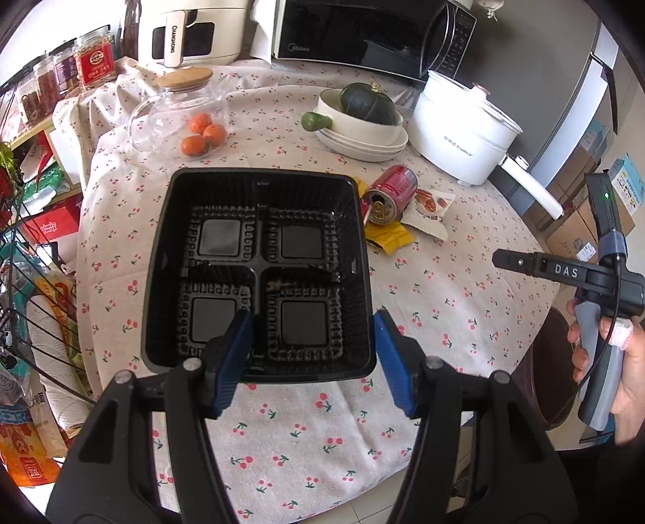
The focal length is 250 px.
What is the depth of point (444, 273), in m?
0.282
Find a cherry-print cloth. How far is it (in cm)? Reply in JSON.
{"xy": [296, 452], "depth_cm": 15.8}
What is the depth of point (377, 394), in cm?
19.7
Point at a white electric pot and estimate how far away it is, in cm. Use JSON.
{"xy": [455, 128], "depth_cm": 35.2}
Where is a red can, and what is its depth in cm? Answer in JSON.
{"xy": [390, 193], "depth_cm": 27.1}
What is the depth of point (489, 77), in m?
0.447
